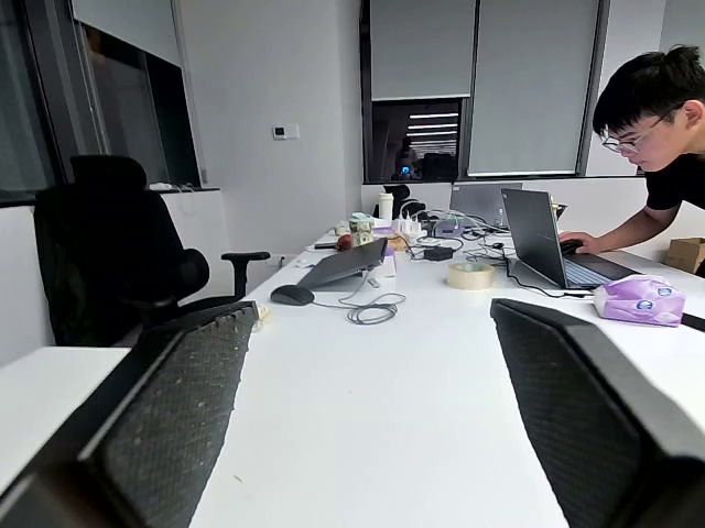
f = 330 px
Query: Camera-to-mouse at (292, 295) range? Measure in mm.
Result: 735
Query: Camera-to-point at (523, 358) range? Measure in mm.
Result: 81
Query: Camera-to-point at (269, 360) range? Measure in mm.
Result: 513
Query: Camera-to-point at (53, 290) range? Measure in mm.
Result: 1124
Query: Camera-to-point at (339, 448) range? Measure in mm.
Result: 342
